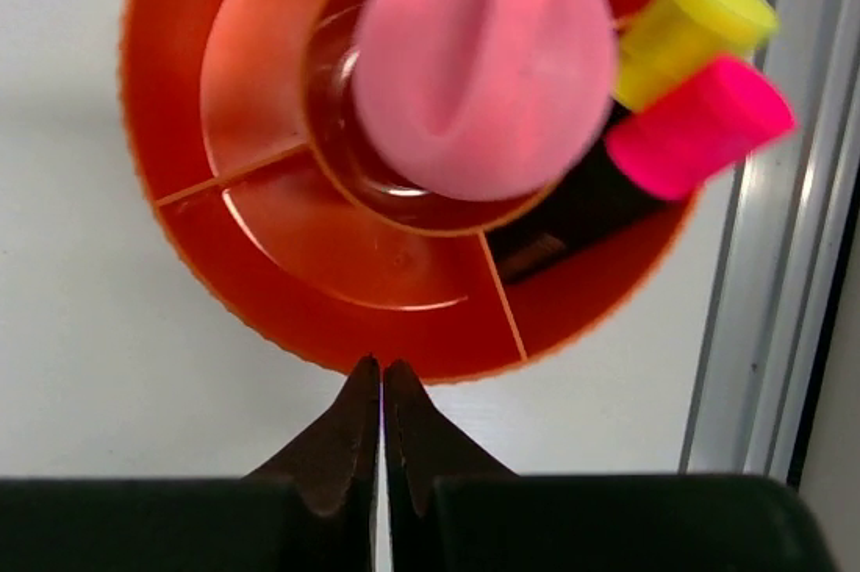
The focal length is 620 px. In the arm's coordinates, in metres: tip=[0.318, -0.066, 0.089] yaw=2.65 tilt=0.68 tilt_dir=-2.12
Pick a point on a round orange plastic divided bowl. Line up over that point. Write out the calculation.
Round orange plastic divided bowl: pixel (338, 278)
Spot straight below the gripper: (376, 332)
Gap right in the image ~ -0.012 m
Gap up in the image ~ 0.014 m
Image right, in the arm's axes = (cos(yaw), sin(yaw)) = (cos(2.65), sin(2.65)) = (-0.882, 0.472)
Image up, in the arm's axes = (-sin(yaw), cos(yaw)) = (-0.472, -0.882)
Move = gap right * image right + gap up * image up = -0.012 * (-0.882, 0.472) + 0.014 * (-0.472, -0.882) = (0.004, -0.018) m
New position = tip + move = (0.318, -0.066) + (0.004, -0.018) = (0.322, -0.084) m
Distance to move = sqrt(0.004**2 + (-0.018)**2) = 0.018 m
Lined up already (within 0.02 m)? 0.018 < 0.02, so yes
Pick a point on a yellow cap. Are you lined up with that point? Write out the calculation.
Yellow cap: pixel (705, 16)
Spot straight below the gripper: (376, 332)
Gap right in the image ~ 0.061 m
Gap up in the image ~ 0.077 m
Image right, in the arm's axes = (cos(yaw), sin(yaw)) = (cos(2.65), sin(2.65)) = (-0.882, 0.472)
Image up, in the arm's axes = (-sin(yaw), cos(yaw)) = (-0.472, -0.882)
Move = gap right * image right + gap up * image up = 0.061 * (-0.882, 0.472) + 0.077 * (-0.472, -0.882) = (-0.090, -0.039) m
New position = tip + move = (0.318, -0.066) + (-0.090, -0.039) = (0.228, -0.105) m
Distance to move = sqrt((-0.090)**2 + (-0.039)**2) = 0.098 m
Lined up (within 0.02 m)? 0.098 >= 0.02, so no
